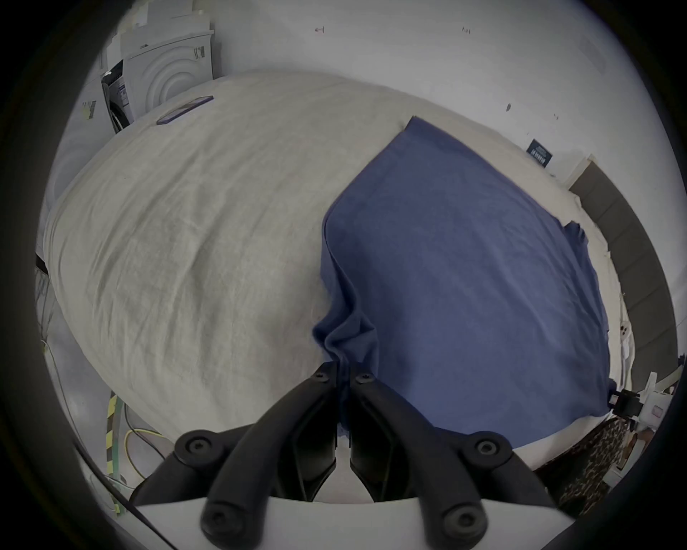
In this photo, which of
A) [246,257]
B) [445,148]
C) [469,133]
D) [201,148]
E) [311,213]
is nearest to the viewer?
[246,257]

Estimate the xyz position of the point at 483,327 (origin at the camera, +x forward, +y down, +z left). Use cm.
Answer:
(15.4, 4.7, -12.7)

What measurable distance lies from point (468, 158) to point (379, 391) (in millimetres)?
391

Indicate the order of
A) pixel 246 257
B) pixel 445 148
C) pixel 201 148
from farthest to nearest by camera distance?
pixel 445 148
pixel 201 148
pixel 246 257

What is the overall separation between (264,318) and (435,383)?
0.432 ft

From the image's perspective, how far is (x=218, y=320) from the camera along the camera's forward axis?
114mm

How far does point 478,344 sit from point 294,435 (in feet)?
0.538

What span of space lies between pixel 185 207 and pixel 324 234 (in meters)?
0.142

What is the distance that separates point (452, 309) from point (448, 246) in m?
0.064

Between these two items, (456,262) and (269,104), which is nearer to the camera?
(456,262)

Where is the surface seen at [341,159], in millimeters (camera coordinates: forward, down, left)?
(209, -133, 3)

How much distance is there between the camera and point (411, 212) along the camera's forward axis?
0.190m

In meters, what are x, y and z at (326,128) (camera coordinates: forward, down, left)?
(0.247, -0.216, 0.026)

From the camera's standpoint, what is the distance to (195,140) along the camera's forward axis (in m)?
0.208

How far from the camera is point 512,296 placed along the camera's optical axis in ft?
0.558

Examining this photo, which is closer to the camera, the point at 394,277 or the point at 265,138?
the point at 394,277

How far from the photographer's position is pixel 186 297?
0.116m

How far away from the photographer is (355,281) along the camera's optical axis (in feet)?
0.475

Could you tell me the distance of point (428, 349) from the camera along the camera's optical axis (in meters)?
0.136

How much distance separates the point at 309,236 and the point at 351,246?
3.4cm

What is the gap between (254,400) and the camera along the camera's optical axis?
0.333 ft

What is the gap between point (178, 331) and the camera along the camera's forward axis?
104 mm

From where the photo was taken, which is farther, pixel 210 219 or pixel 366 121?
pixel 366 121
